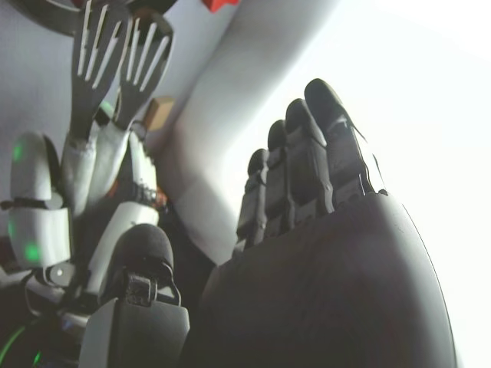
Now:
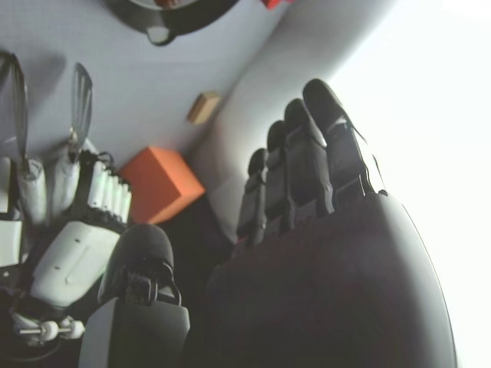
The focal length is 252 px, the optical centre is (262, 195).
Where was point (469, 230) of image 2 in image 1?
[427, 225]
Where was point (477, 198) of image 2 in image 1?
[431, 194]
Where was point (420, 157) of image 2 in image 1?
[375, 156]
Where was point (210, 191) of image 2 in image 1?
[175, 199]
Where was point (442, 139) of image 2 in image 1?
[394, 137]
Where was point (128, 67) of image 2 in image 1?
[61, 71]
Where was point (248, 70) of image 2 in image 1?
[203, 74]
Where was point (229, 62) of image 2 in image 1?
[180, 66]
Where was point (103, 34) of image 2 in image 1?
[24, 37]
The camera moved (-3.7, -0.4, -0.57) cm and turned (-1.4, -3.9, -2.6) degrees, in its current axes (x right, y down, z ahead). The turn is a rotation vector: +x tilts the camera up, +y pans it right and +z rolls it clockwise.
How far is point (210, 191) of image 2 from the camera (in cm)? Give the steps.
Same point in image 1: (175, 199)
Lens distortion: small
Corrected for the turn = (175, 199) rotated by (1.4, 3.9, 2.6) degrees = (194, 189)
Shift in x = 194 − 210 = -16 px
Pixels from centre = 194 − 262 = -68 px
Depth = (focal length × move right − pixels from centre × move ahead) ÷ shift = (252 × (-3.7) − (-68) × (-0.57)) ÷ (-16) = (-932.4 − 38.76) ÷ (-16) = -971.16 ÷ (-16) = 60.7 cm
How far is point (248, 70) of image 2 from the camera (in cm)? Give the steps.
Same point in image 1: (203, 74)
Lens distortion: small
Corrected for the turn = (203, 74) rotated by (1.4, 3.9, 2.6) degrees = (226, 66)
Shift in x = 226 − 248 = -22 px
Pixels from centre = 226 − 262 = -36 px
Depth = (focal length × move right − pixels from centre × move ahead) ÷ shift = (252 × (-3.7) − (-36) × (-0.57)) ÷ (-22) = (-932.4 − 20.52) ÷ (-22) = -952.92 ÷ (-22) = 43.3 cm
